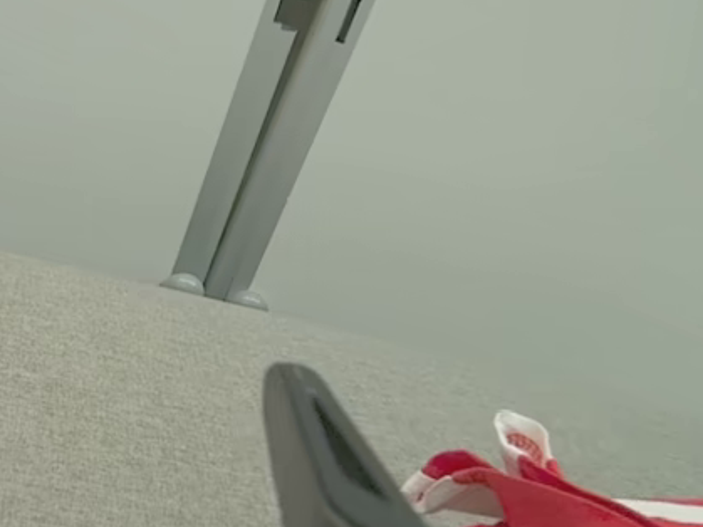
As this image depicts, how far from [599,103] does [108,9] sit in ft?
1.343

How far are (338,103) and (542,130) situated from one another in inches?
6.92

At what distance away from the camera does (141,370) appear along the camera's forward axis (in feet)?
1.086

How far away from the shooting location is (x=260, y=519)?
0.900 ft

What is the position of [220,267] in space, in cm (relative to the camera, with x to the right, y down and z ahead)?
(-11.4, 0.2, 74.9)

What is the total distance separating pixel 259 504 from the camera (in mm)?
282

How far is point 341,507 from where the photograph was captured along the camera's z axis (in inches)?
3.28

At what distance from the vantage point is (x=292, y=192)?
732 mm

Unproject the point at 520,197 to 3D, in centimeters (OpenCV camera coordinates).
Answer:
(13.7, -5.5, 79.5)

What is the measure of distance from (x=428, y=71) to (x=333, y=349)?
0.354 m

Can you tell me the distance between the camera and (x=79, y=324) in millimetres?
346

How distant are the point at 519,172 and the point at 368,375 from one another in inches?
16.11

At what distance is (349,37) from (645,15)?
23.0 cm

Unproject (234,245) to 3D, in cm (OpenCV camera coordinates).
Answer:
(-10.1, -1.7, 74.3)

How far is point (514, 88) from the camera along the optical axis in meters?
0.747

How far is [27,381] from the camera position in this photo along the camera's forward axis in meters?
0.286

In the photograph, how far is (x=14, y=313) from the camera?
0.331 metres
